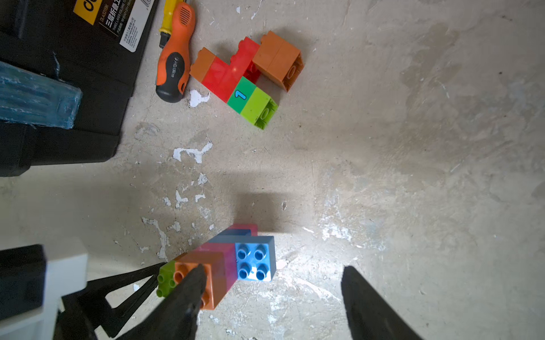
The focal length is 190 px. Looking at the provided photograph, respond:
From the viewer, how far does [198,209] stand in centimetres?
25.1

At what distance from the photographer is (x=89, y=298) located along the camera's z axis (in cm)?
18.8

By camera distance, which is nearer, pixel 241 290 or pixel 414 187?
pixel 414 187

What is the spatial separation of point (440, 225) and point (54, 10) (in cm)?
40.3

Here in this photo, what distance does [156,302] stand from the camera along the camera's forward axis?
274mm

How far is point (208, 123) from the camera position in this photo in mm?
244

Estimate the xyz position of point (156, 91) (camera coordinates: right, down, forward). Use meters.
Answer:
(-0.137, -0.087, 0.228)

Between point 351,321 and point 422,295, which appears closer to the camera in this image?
point 351,321

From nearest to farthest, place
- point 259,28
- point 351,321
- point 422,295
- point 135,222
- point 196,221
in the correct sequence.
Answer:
1. point 351,321
2. point 422,295
3. point 259,28
4. point 196,221
5. point 135,222

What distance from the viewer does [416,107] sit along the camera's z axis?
0.184 metres

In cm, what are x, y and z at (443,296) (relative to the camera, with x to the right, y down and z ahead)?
(16.3, 11.3, 18.1)

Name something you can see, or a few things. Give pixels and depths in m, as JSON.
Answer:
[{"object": "screwdriver", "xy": [175, 55], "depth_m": 0.222}, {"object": "table", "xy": [398, 141], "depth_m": 0.188}, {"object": "lego", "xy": [277, 59], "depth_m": 0.185}]

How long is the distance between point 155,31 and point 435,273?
42.3cm

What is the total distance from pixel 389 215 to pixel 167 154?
27.8cm

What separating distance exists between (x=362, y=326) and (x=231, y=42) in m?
0.271

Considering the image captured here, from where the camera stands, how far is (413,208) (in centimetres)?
18.6

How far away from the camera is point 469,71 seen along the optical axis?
6.77 inches

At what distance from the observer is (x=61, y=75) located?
19.1 cm
